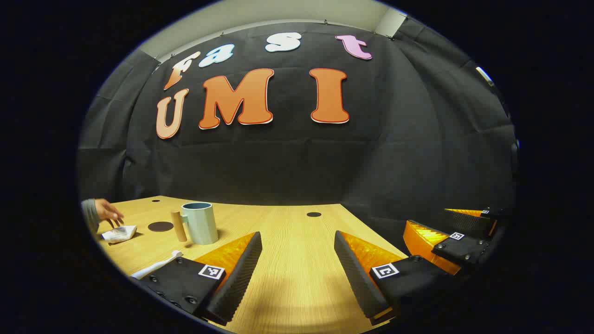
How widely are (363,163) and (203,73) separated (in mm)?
1007

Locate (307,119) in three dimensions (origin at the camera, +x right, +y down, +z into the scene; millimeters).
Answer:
(47, -246, 595)

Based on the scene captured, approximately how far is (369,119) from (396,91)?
0.712 ft

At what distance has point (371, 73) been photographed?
0.551m

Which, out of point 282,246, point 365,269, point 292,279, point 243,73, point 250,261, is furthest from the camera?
point 243,73

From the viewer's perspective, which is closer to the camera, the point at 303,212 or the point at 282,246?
the point at 282,246

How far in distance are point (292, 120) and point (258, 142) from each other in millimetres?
179

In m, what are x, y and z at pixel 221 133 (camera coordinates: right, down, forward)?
(-0.341, -0.190, 0.596)

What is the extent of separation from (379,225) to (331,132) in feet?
1.772

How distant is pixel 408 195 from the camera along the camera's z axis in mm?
555

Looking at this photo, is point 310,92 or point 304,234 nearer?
point 304,234

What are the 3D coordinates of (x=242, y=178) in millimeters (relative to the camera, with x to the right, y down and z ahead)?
(-244, 42, 642)

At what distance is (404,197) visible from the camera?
1.843ft

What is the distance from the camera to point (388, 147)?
1.832ft

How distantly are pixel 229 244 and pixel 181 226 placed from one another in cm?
22.8

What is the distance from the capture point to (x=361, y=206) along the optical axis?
64.8cm

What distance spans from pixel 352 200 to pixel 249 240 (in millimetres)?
643

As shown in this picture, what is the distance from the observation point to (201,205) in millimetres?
314

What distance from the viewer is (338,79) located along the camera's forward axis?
0.552m

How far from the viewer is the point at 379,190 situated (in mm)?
616

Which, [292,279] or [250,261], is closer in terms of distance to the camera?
[250,261]

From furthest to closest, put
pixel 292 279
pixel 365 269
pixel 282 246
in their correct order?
1. pixel 282 246
2. pixel 292 279
3. pixel 365 269

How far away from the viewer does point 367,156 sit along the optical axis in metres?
0.615
